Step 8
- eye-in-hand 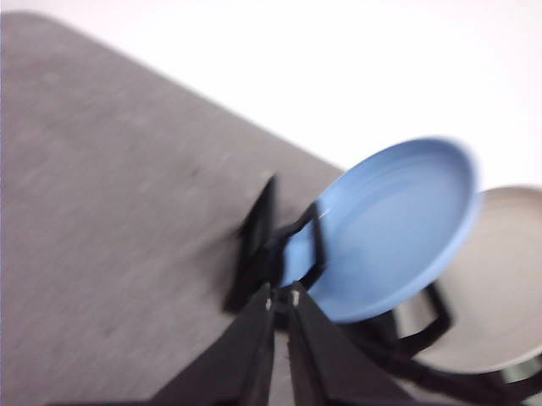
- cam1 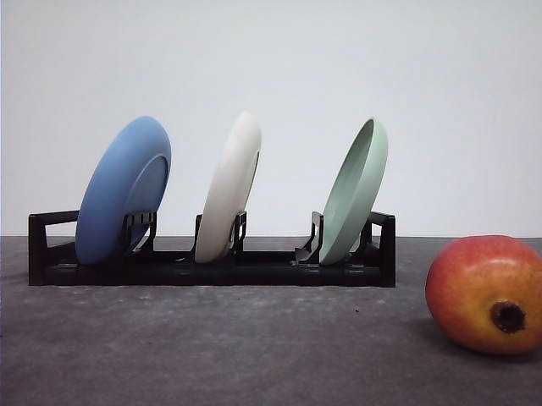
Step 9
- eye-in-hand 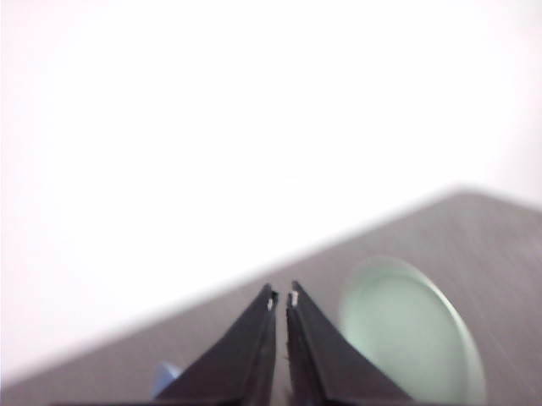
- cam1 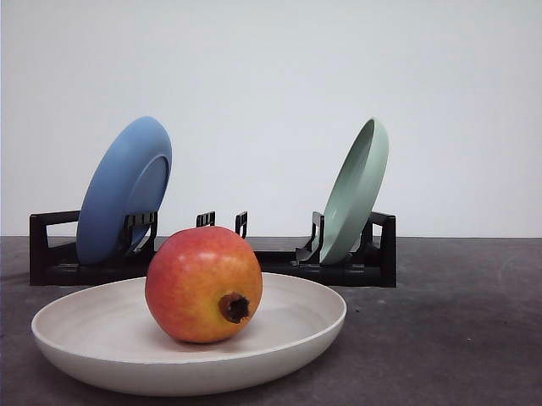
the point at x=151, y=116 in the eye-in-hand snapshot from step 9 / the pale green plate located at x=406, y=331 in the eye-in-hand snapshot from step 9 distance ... 51.7 cm
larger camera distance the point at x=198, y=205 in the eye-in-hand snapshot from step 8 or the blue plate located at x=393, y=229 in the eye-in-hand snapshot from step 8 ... the point at x=198, y=205 in the eye-in-hand snapshot from step 8
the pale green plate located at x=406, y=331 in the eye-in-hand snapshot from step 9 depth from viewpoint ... 47.7 cm
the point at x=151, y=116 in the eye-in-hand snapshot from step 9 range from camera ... 65.6 cm
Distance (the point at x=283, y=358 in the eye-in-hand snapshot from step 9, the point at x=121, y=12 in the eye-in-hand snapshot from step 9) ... 59.5 cm
